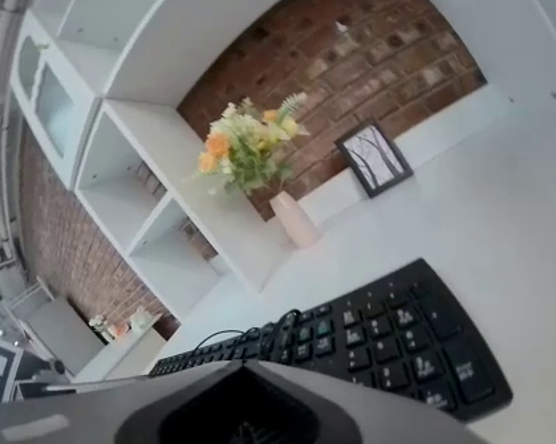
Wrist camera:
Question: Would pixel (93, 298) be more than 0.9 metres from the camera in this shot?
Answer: Yes

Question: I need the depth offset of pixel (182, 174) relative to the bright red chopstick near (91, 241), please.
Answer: I'd need a view that shows the bright red chopstick, and this one doesn't.

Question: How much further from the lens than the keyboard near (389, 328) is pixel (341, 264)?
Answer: 0.171 metres

